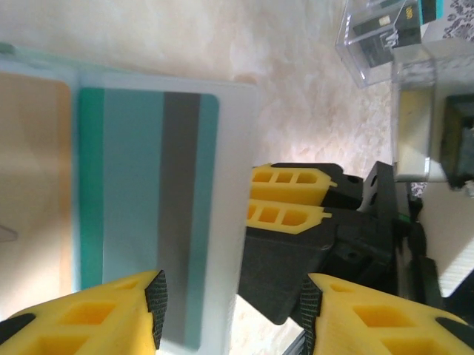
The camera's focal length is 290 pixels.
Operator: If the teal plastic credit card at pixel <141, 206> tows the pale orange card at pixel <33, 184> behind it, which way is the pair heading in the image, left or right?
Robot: right
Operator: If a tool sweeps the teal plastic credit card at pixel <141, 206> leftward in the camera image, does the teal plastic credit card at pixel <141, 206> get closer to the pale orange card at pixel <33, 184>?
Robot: yes
